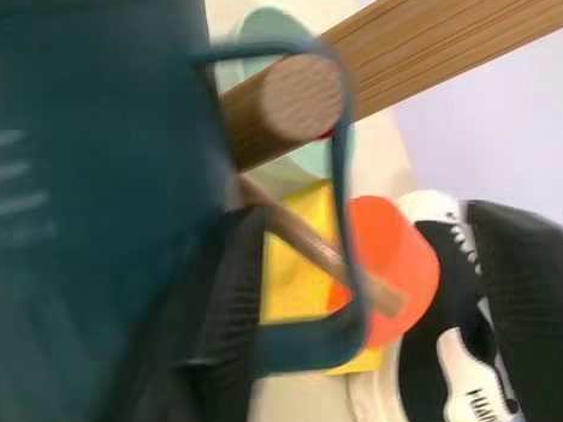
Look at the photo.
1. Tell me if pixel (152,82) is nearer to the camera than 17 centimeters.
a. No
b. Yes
b
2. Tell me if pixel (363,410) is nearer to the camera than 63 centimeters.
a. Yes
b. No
a
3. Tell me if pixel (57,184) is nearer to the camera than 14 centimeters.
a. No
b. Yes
b
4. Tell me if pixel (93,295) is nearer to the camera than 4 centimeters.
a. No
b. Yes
a
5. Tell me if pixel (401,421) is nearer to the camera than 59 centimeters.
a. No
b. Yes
b
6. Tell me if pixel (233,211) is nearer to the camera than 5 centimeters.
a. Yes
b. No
b
